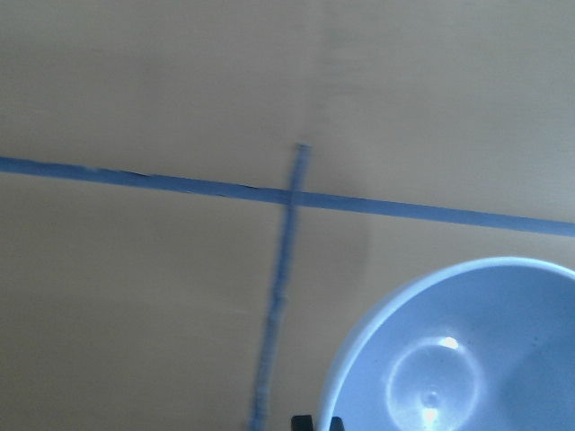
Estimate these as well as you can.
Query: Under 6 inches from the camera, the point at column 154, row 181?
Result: No.
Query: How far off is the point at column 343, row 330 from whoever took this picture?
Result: 11.2 inches.
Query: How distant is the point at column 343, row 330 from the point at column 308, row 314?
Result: 1.1 inches.
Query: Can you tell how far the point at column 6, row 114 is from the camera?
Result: 10.4 inches.
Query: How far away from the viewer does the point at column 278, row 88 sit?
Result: 11.0 inches.
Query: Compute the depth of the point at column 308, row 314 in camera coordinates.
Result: 11.1 inches.
